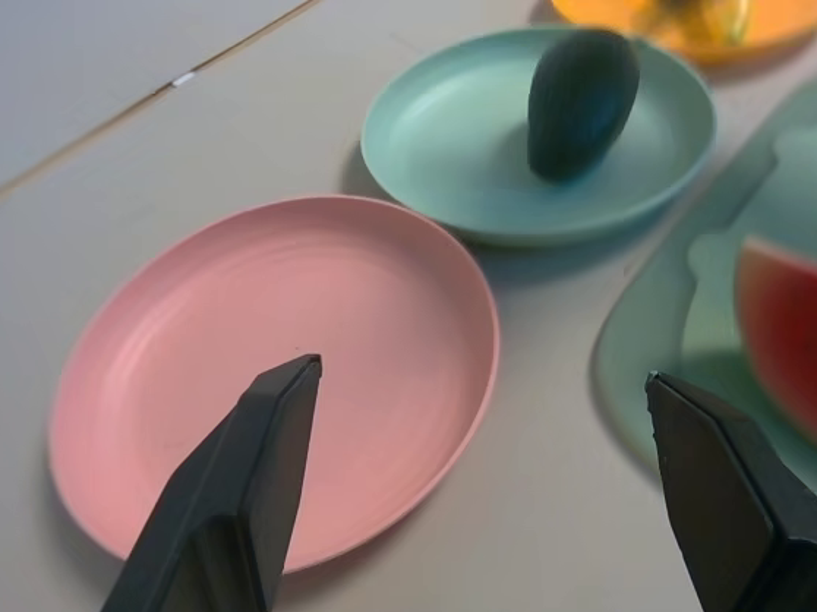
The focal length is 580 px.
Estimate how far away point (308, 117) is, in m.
0.38
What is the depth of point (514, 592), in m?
0.19
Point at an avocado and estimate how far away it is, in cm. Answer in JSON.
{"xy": [582, 104], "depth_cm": 27.0}
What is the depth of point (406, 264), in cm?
27.2
